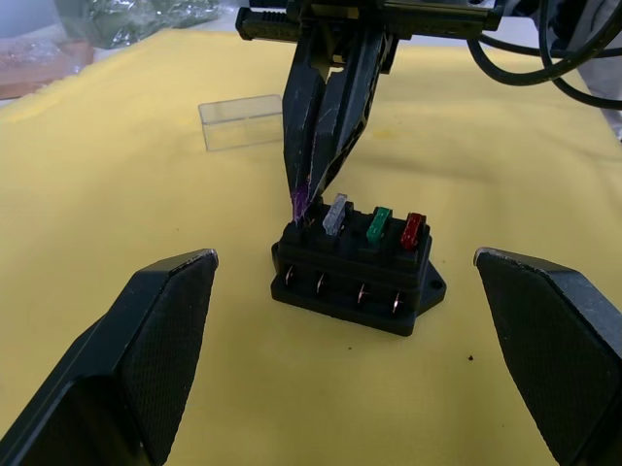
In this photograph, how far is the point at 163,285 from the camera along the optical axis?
0.074 m

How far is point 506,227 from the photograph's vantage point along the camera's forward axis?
0.213 meters

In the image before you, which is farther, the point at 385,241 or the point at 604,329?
the point at 385,241

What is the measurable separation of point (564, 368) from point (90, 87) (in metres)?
0.488

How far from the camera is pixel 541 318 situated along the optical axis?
0.247ft

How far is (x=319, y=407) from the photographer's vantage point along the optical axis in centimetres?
14.3

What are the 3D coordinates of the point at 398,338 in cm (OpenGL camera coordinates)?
(3.6, -4.4, -16.5)

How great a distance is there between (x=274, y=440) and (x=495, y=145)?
9.92 inches

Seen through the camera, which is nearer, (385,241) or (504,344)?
(504,344)

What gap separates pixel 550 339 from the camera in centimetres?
7.2

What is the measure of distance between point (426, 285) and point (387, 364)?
44 millimetres

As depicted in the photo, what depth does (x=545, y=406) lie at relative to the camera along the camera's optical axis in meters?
0.074

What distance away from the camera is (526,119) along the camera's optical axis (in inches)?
12.33

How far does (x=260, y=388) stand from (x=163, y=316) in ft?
0.302

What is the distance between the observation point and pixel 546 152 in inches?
10.79

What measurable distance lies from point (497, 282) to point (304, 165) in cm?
9.6

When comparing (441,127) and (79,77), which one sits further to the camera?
(79,77)

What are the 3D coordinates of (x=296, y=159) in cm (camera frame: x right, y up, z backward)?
(-0.7, 3.2, -16.5)

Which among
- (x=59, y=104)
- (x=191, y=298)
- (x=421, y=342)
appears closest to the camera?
(x=191, y=298)

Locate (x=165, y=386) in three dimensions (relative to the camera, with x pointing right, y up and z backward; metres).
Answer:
(-0.027, -0.028, -0.071)

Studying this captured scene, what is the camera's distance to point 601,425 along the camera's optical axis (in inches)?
2.40

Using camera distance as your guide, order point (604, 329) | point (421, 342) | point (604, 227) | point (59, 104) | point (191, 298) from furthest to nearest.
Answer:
point (59, 104) > point (604, 227) > point (421, 342) > point (191, 298) > point (604, 329)

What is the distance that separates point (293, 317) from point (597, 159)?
23.9 centimetres
